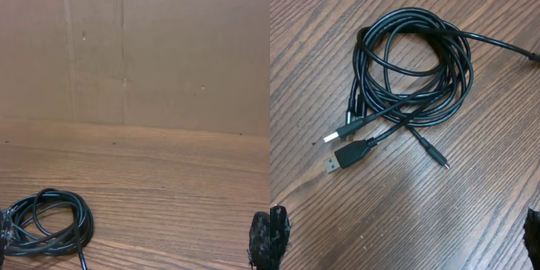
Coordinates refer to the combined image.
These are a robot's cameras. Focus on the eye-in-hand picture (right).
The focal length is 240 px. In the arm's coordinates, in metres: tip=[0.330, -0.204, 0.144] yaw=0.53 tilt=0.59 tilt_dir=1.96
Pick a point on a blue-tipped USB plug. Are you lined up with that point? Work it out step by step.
Blue-tipped USB plug: at (346, 156)
Spot straight below the gripper: (396, 188)
Gap right in the image ≈ -0.044 m
Gap up in the image ≈ 0.030 m
Image right, in the arm's axes = (cos(yaw), sin(yaw)) = (cos(0.53), sin(0.53)) = (0.863, 0.506)
Image up, in the arm's axes = (-sin(yaw), cos(yaw)) = (-0.506, 0.863)
Move = gap right * image right + gap up * image up = -0.044 * (0.863, 0.506) + 0.030 * (-0.506, 0.863) = (-0.053, 0.004) m
Target = tip + move = (0.330, -0.204) + (-0.053, 0.004) = (0.277, -0.200) m
Length of the move = sqrt((-0.053)^2 + 0.004^2) = 0.053 m
Lined up (within 0.02 m)? 0.053 >= 0.02, so no
